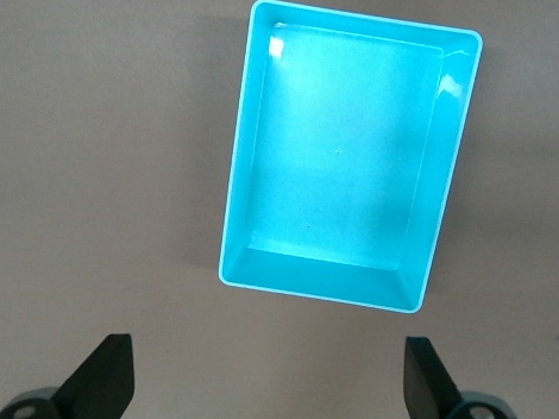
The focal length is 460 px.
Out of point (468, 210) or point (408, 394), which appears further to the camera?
point (468, 210)

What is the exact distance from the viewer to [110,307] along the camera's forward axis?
686 millimetres

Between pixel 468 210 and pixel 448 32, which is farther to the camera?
pixel 468 210

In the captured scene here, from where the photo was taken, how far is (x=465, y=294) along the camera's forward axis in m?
0.64

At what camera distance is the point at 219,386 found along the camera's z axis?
27.90 inches

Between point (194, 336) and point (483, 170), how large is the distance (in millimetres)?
468

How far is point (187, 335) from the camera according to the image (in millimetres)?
689

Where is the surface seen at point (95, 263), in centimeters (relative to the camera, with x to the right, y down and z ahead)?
(-26.1, 7.6, 66.8)

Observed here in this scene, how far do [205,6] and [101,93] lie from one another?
6.94 inches

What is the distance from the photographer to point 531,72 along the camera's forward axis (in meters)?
0.56

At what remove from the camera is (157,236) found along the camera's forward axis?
650mm

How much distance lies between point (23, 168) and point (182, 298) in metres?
0.28

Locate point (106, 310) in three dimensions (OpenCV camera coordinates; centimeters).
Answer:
(-25.2, 14.6, 68.7)

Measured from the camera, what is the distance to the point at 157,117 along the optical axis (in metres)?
0.61

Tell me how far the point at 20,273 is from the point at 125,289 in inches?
6.05

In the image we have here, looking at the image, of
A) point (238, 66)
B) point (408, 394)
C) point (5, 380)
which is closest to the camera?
point (408, 394)

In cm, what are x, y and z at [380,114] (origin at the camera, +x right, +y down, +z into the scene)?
(13.0, -12.2, 58.4)

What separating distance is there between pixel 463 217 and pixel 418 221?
0.08 metres

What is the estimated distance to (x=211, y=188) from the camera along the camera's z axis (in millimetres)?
627

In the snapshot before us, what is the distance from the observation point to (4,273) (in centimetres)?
68.2

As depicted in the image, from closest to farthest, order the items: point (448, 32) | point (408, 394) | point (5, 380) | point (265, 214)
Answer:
1. point (408, 394)
2. point (448, 32)
3. point (265, 214)
4. point (5, 380)

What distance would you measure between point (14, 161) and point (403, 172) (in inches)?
20.70

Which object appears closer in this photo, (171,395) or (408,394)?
(408,394)
